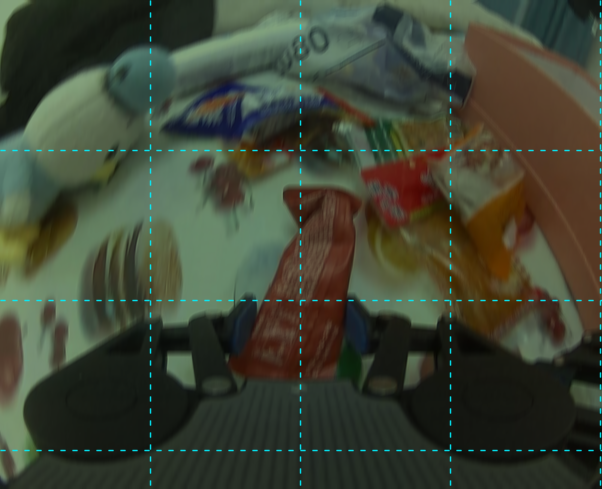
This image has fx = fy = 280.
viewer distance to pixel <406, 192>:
0.207 metres.
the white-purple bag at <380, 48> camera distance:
0.228 metres.
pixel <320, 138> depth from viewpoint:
0.246 metres.
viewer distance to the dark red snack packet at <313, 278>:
0.143 metres.
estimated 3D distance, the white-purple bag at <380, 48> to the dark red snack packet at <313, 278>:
0.238 metres.
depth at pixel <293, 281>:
0.143 metres.
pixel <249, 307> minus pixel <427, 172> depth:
-0.080 metres.
